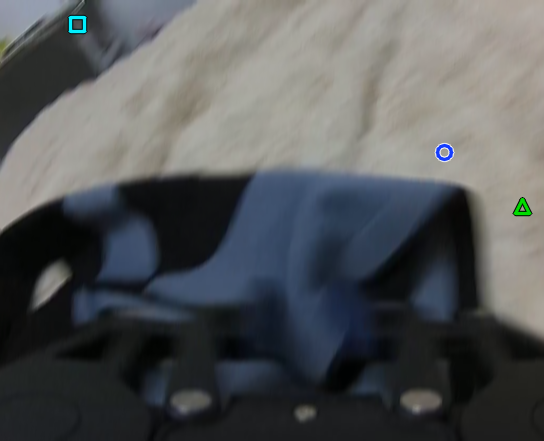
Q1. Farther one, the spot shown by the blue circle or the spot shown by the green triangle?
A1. Out of the spot shown by the blue circle and the spot shown by the green triangle, the one further from the camera is the spot shown by the blue circle.

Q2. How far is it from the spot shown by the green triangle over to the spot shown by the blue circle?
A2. From the spot shown by the green triangle to the spot shown by the blue circle it is 0.06 m.

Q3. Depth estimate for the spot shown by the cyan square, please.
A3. Relative to the camera, the spot shown by the cyan square sits at a depth of 1.26 m.

